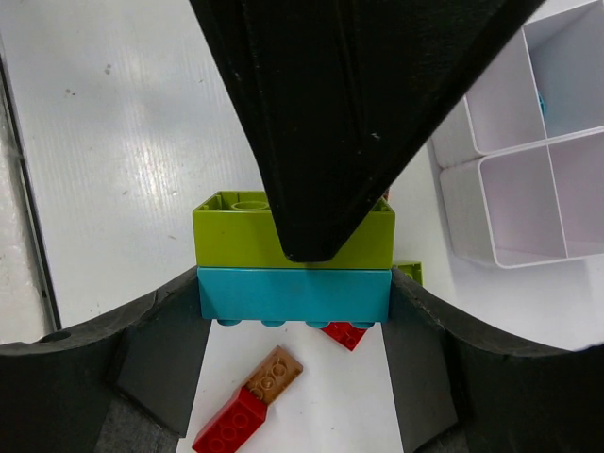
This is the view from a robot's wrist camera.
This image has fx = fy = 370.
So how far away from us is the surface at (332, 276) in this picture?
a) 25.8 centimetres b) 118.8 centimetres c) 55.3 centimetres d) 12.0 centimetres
d
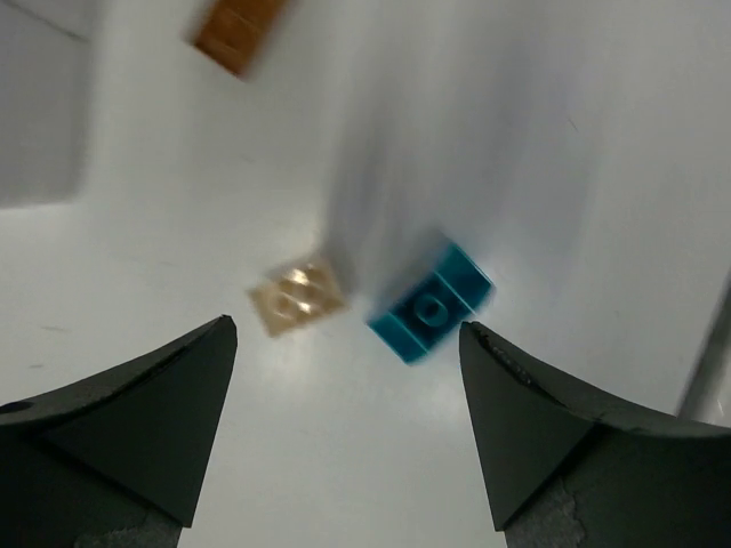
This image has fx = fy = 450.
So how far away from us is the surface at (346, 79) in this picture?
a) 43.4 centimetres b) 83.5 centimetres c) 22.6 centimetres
c
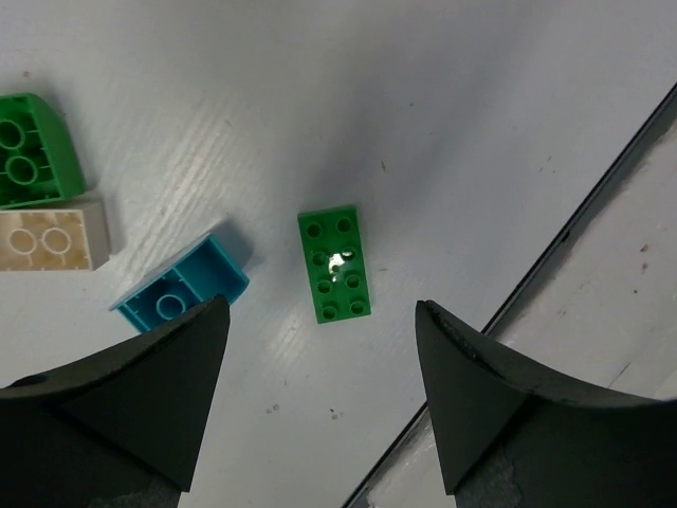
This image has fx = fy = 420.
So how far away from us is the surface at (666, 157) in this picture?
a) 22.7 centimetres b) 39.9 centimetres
a
